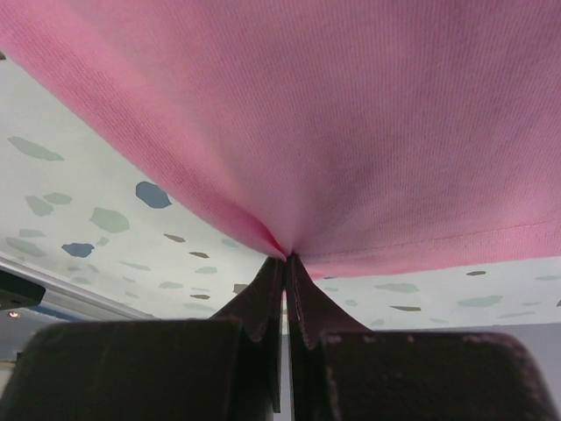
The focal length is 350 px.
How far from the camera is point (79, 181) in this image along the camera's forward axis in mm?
114

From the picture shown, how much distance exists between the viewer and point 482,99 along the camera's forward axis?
7.6 centimetres

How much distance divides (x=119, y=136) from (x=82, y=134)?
0.012m

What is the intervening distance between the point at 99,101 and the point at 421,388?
0.088 meters

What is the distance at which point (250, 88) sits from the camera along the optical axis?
0.255ft

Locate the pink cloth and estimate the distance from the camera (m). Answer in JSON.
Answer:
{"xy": [351, 132], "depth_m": 0.087}

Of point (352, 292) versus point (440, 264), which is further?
point (352, 292)

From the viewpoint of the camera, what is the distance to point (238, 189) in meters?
0.111

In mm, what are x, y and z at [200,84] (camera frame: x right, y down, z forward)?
(-20, -30, 78)

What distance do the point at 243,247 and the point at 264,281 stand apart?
44 millimetres

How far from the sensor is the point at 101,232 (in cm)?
14.6

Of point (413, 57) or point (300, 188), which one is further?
point (300, 188)

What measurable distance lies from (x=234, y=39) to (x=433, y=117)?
49 mm

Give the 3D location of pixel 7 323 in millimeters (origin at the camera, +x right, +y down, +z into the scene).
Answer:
(-239, 91, 291)

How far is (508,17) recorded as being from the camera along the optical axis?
0.202 ft

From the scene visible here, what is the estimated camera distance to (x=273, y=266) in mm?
121

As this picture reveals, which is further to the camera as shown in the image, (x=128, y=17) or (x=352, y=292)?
(x=352, y=292)

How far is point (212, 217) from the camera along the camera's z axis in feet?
0.393
